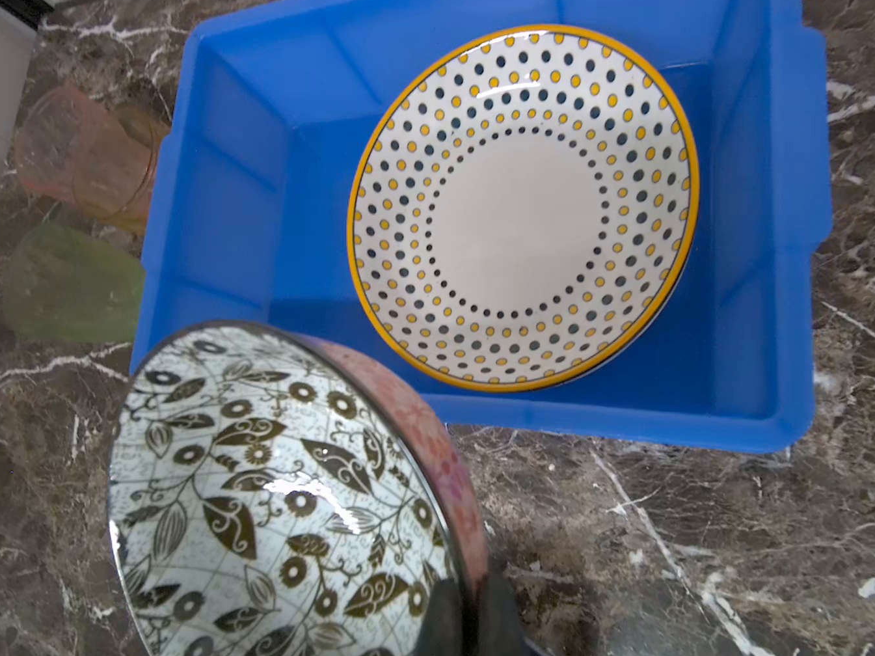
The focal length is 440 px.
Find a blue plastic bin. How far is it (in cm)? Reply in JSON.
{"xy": [252, 167], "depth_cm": 34.6}
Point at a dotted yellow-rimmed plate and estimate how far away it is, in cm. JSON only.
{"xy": [522, 207], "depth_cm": 27.7}
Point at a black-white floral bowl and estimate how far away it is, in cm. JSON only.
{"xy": [265, 526], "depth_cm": 15.2}
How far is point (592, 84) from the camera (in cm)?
26.0
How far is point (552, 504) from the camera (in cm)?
28.0
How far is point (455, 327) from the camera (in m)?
0.277
